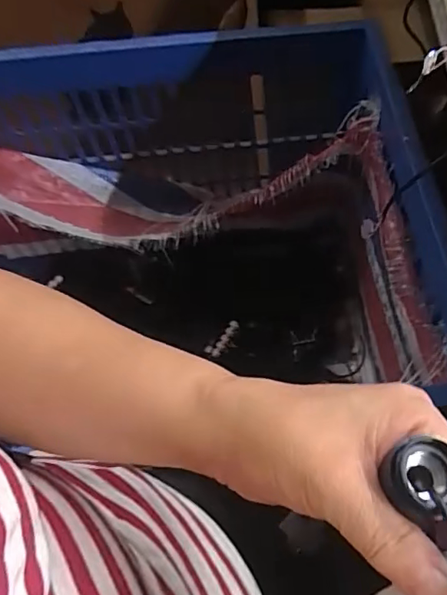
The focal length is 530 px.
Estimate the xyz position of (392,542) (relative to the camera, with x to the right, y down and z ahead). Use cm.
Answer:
(5.6, 8.1, 16.2)

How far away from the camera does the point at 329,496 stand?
0.170m

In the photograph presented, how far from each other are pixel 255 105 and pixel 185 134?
0.434ft

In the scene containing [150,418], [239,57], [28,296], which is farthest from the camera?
[239,57]

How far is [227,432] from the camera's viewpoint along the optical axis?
200 mm

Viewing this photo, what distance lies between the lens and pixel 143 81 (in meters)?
0.880

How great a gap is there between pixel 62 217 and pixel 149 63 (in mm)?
289

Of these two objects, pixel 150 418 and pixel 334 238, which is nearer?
pixel 150 418

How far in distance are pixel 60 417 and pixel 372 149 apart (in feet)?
2.014

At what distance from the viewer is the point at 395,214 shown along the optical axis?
682 millimetres

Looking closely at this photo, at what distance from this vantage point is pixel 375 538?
0.538ft

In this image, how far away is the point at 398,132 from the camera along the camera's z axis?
0.700 metres

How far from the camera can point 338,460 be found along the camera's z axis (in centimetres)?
17.4

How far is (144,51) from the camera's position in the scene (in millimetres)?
841

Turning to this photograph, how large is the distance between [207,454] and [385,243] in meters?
0.536

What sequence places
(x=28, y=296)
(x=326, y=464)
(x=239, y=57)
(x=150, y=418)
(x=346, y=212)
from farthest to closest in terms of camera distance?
(x=346, y=212)
(x=239, y=57)
(x=28, y=296)
(x=150, y=418)
(x=326, y=464)

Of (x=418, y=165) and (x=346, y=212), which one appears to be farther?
(x=346, y=212)

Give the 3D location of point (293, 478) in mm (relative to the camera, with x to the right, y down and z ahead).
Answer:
(25, 63, 177)

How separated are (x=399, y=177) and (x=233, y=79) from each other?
32.1cm

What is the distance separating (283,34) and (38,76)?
14.59 inches

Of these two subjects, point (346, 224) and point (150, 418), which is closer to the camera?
point (150, 418)

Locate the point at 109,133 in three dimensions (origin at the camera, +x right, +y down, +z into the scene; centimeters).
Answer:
(-18.0, -26.8, 95.4)

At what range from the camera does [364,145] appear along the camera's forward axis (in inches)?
30.93
